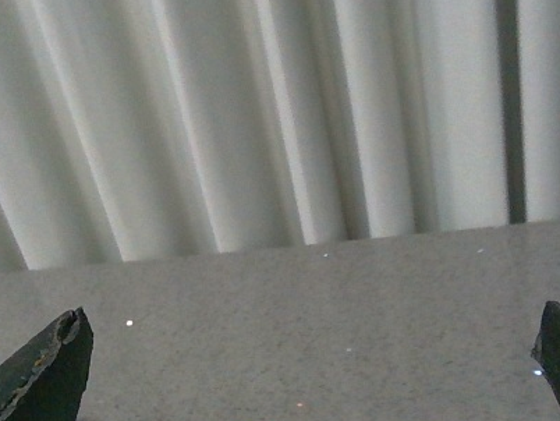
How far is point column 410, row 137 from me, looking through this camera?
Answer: about 64.9 centimetres
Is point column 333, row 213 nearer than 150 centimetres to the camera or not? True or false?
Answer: true
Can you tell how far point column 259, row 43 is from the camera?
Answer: about 62.1 centimetres
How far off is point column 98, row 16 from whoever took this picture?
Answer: about 62.3 centimetres
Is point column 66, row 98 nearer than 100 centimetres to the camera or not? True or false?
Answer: true
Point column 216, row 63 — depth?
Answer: about 63.2 centimetres
